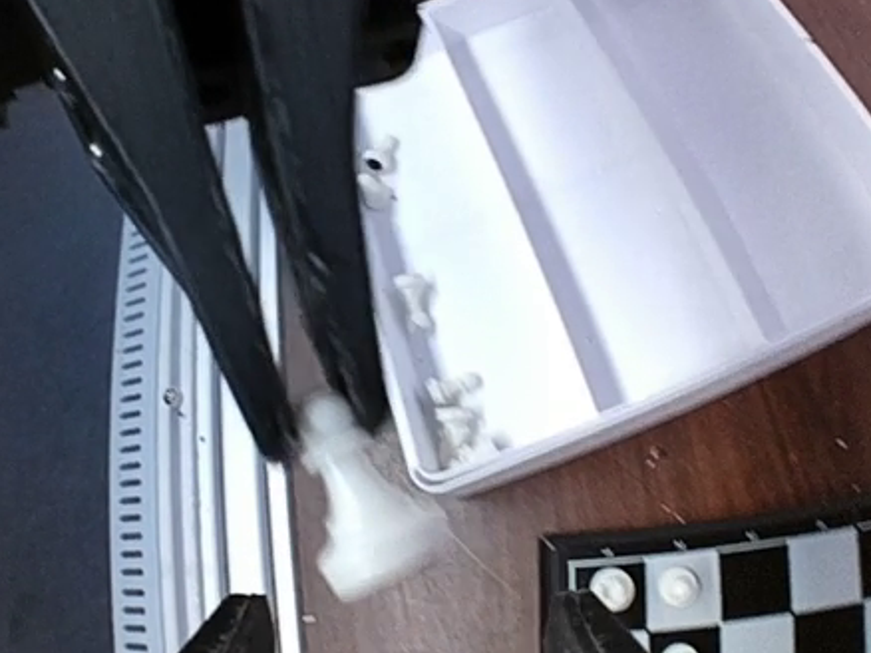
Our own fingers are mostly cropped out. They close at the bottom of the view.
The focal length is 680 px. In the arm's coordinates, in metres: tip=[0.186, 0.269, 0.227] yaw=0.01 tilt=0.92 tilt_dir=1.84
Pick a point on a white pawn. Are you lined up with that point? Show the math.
White pawn: pixel (382, 536)
Where the gripper would land if lowered vertically: (564, 591)
Error right in the image ≈ 0.007 m (measured in the arm's xy plane; from this camera angle, the point appears left of the landing spot)
Error up in the image ≈ 0.012 m
Image right, in the arm's axes = (cos(yaw), sin(yaw)) = (cos(0.01), sin(0.01)) = (1.000, 0.010)
Image up, in the arm's axes = (-sin(yaw), cos(yaw)) = (-0.010, 1.000)
Move = error right * image right + error up * image up = 0.007 * (1.000, 0.010) + 0.012 * (-0.010, 1.000) = (0.007, 0.012) m
Goal = tip + move = (0.186, 0.269) + (0.007, 0.012) = (0.193, 0.281) m
Length of the move = sqrt(0.007^2 + 0.012^2) = 0.014 m
Lined up (within 0.02 m)? 0.014 < 0.02, so yes
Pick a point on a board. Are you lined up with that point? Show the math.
Board: pixel (860, 626)
Where the gripper would land if lowered vertically: (564, 591)
Error right in the image ≈ 0.130 m
Error up in the image ≈ -0.034 m
Image right, in the arm's axes = (cos(yaw), sin(yaw)) = (cos(0.01), sin(0.01)) = (1.000, 0.010)
Image up, in the arm's axes = (-sin(yaw), cos(yaw)) = (-0.010, 1.000)
Move = error right * image right + error up * image up = 0.130 * (1.000, 0.010) + (-0.034) * (-0.010, 1.000) = (0.130, -0.033) m
Goal = tip + move = (0.186, 0.269) + (0.130, -0.033) = (0.316, 0.236) m
Length of the move = sqrt(0.130^2 + (-0.033)^2) = 0.134 m
Lined up (within 0.02 m)? 0.134 >= 0.02, so no
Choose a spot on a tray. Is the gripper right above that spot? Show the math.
Tray: pixel (653, 204)
Where the gripper would land if lowered vertically: (564, 591)
Error right in the image ≈ 0.065 m
Error up in the image ≈ 0.184 m
Image right, in the arm's axes = (cos(yaw), sin(yaw)) = (cos(0.01), sin(0.01)) = (1.000, 0.010)
Image up, in the arm's axes = (-sin(yaw), cos(yaw)) = (-0.010, 1.000)
Move = error right * image right + error up * image up = 0.065 * (1.000, 0.010) + 0.184 * (-0.010, 1.000) = (0.063, 0.185) m
Goal = tip + move = (0.186, 0.269) + (0.063, 0.185) = (0.249, 0.454) m
Length of the move = sqrt(0.063^2 + 0.185^2) = 0.195 m
Lined up (within 0.02 m)? 0.195 >= 0.02, so no
